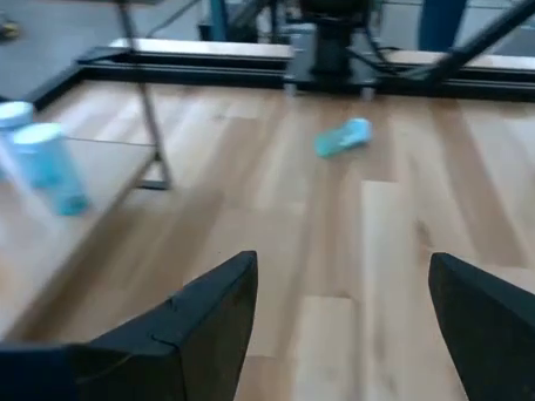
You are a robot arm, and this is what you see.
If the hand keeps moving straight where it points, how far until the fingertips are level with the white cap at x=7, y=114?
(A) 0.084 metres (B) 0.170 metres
B

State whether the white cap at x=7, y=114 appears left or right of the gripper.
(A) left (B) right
A

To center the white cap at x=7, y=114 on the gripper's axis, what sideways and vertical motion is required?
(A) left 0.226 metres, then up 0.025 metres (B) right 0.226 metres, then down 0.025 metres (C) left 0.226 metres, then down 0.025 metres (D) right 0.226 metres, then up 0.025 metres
A

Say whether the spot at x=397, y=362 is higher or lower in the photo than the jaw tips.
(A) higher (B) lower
B

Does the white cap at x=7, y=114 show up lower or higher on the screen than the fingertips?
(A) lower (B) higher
B

